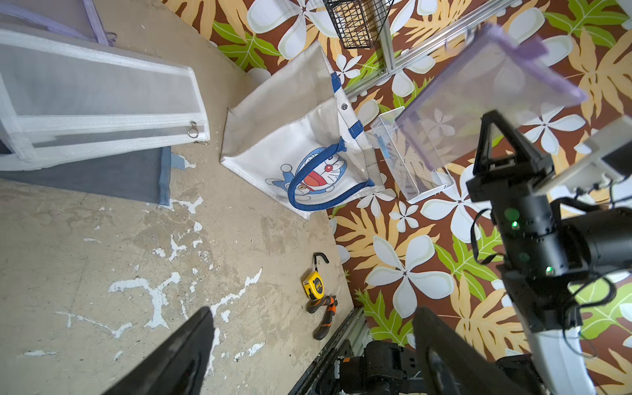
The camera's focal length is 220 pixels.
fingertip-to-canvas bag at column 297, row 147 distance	34.6 centimeters
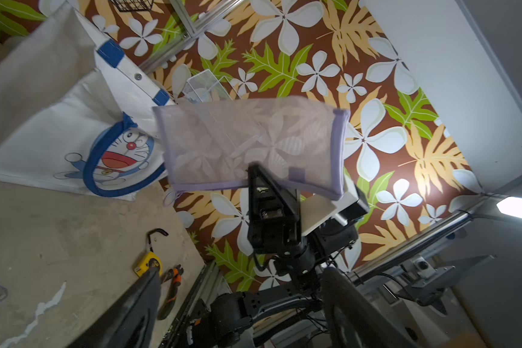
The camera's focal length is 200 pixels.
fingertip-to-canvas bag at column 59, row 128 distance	35.8 centimeters
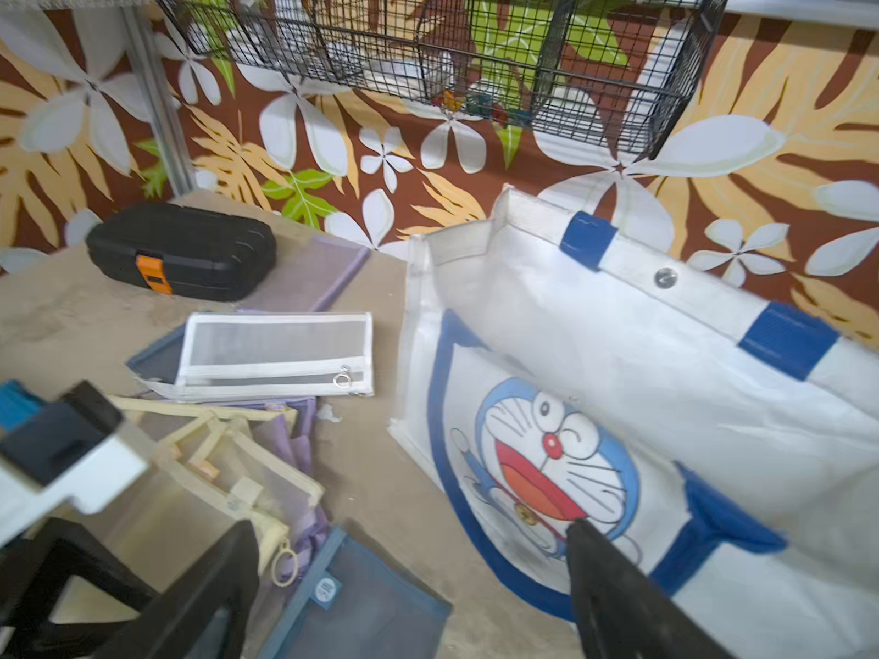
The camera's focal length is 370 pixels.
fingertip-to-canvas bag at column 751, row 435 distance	26.0 centimeters
